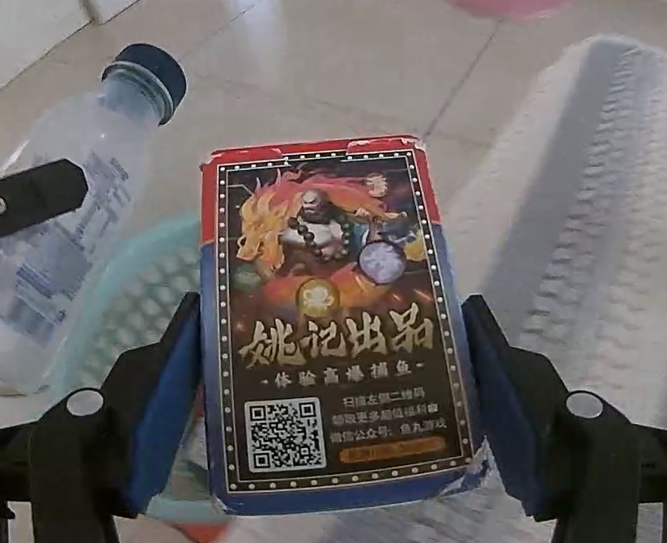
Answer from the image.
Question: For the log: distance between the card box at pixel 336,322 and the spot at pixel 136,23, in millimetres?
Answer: About 1851 mm

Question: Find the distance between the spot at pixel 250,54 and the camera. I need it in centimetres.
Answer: About 126 cm

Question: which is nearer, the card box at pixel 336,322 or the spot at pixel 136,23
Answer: The card box at pixel 336,322

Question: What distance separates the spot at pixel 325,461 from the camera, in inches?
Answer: About 4 in

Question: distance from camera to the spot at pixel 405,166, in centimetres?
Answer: About 13 cm

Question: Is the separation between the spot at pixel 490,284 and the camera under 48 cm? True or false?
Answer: True

